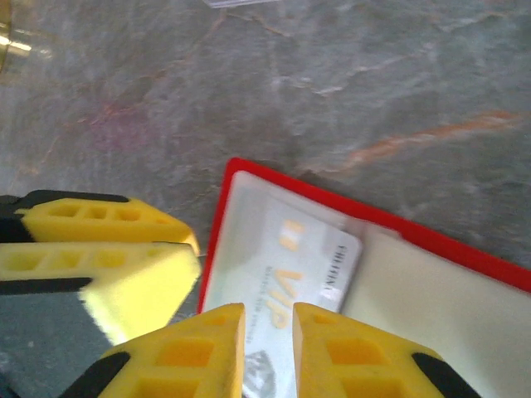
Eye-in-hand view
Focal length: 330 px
How far forward, along the gripper's axis, is the whitish-grey credit card near (303, 259) from the tips of the jaws? [millimetres] Tell me briefly. Roughly 34 mm ahead of the tips.
lateral delta fingertips to the whitish-grey credit card near (303, 259)
[millimetres] Tell me briefly. Close to 13 mm to the right.
